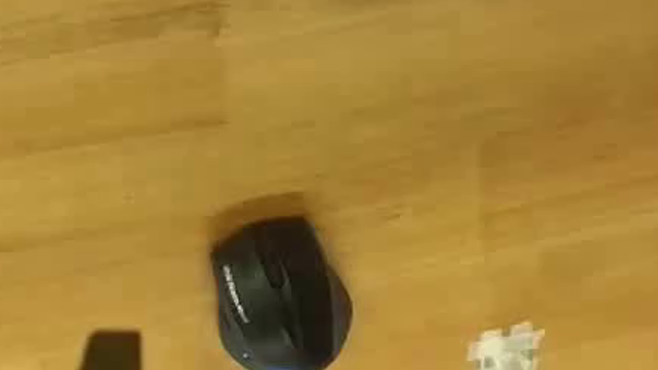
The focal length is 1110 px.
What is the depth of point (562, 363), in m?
0.67
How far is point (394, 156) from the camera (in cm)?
56.8
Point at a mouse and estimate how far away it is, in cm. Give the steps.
Pixel: (279, 299)
Edge pixels: (215, 310), (346, 288)
Span in pixels = sqrt((346 - 215)^2 + (310 - 288)^2) = 133 px
Actual span ≈ 6.9 cm
Distance = focal length * actual span / span in pixels = 1110 * 6.9 / 133 = 57.6 cm
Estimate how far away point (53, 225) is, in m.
0.54
